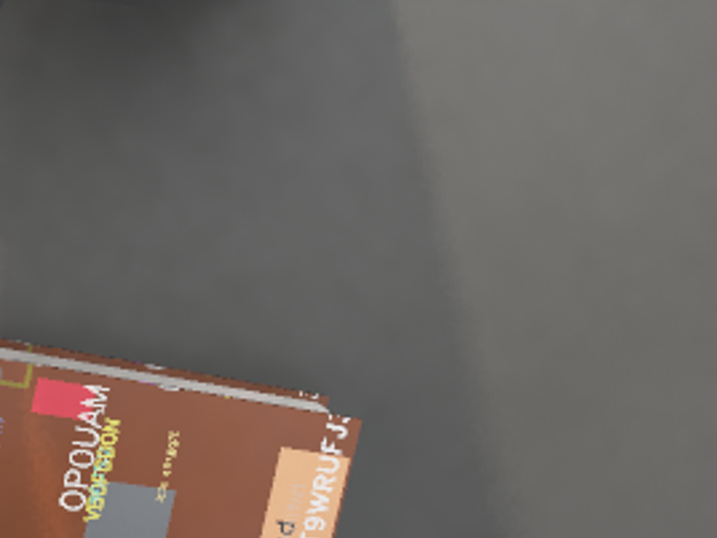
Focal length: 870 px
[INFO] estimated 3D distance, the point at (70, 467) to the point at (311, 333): 5.2 cm
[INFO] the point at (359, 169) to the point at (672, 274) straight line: 7.4 cm
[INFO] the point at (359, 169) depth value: 16.6 cm
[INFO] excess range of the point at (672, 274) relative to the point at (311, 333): 2.8 cm
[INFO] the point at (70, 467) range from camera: 13.3 cm
